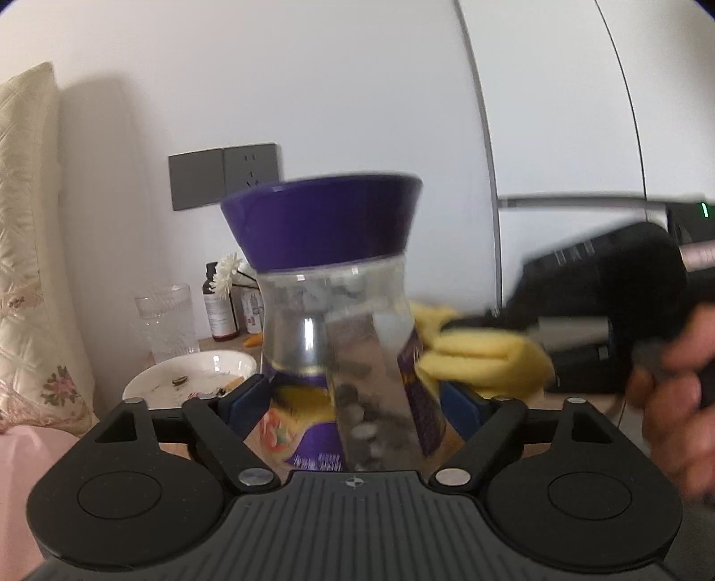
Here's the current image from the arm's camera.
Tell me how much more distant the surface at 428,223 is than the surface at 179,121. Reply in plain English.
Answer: About 21.9 centimetres further away.
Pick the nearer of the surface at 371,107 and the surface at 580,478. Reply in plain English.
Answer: The surface at 580,478.
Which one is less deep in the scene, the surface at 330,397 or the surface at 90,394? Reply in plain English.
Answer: Closer: the surface at 330,397
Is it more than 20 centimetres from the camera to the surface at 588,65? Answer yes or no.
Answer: Yes.
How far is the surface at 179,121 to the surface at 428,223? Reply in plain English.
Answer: Close to 48.3 centimetres.
